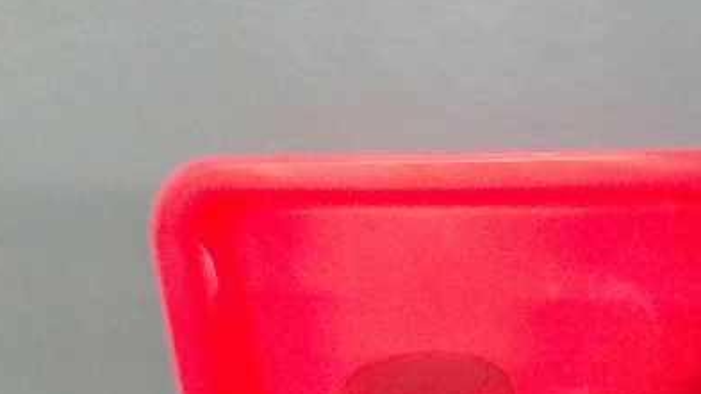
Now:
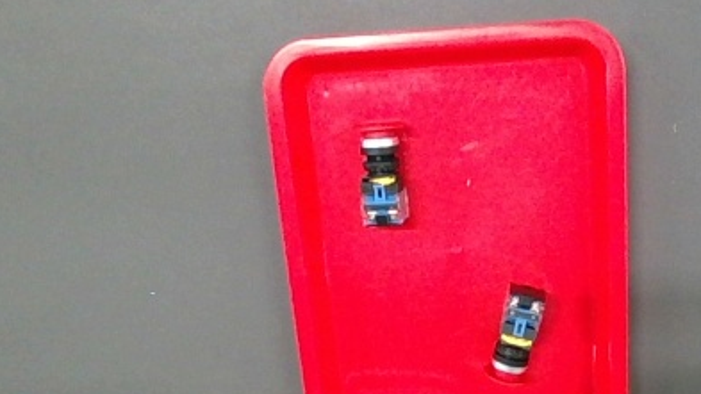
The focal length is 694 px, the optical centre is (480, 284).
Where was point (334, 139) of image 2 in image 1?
[282, 318]
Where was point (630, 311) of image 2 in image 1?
out of view
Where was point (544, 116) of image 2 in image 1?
[651, 317]
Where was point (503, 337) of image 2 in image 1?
out of view
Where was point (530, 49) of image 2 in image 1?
[632, 198]
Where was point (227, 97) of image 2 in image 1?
[119, 234]
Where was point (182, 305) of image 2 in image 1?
out of view
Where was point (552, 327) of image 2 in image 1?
out of view
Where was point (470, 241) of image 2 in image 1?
out of view
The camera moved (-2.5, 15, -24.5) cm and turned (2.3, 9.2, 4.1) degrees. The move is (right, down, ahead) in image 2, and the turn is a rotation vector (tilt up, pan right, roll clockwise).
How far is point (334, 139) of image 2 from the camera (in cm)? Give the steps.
Match in image 1: (282, 318)
Lens distortion: small
Without the rotation = (282, 318) rotated by (-2.3, -9.2, -4.1) degrees = (158, 368)
Disparity in y = 368 − 139 = 229 px
Pixels from centre = 368 − 284 = 84 px
Depth = (focal length × move down − pixels from centre × move ahead) / disparity = (694 × 15 − 84 × (-24.5)) / 229 = (10410 − (-2058)) / 229 = 12468 / 229 = 54.4 cm
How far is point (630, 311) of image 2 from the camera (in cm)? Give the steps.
Match in image 1: out of view, so can't triangulate
Depth ≈ 56.7 cm
